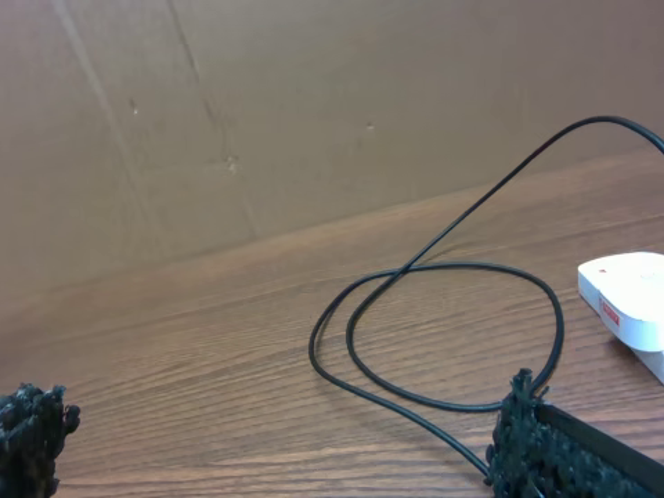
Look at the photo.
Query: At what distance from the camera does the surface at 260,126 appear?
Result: The depth is 584 millimeters.
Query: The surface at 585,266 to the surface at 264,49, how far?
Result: 418 millimeters or so.
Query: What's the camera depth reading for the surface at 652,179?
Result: Around 508 millimeters.
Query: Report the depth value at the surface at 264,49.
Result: 542 millimeters from the camera.
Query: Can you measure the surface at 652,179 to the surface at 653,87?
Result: That's roughly 132 millimeters.
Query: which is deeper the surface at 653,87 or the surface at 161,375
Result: The surface at 653,87 sits farther back.
